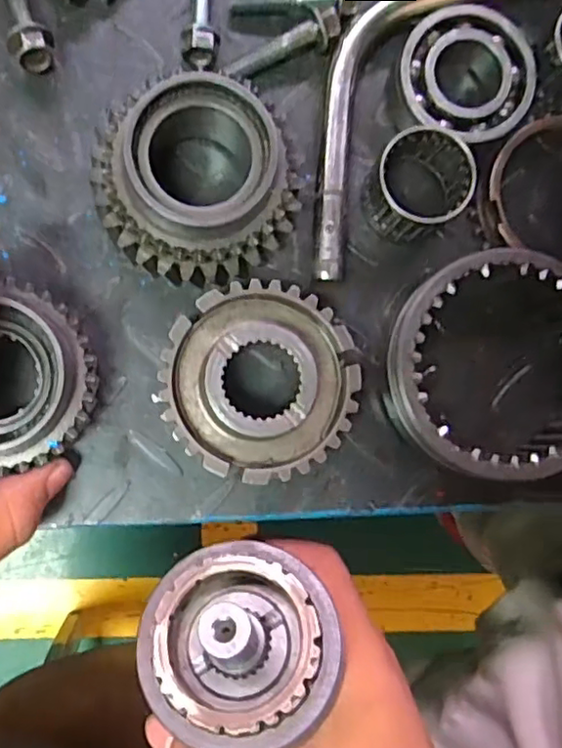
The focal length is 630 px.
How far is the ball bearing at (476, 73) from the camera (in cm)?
23.7
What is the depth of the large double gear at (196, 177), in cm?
22.2
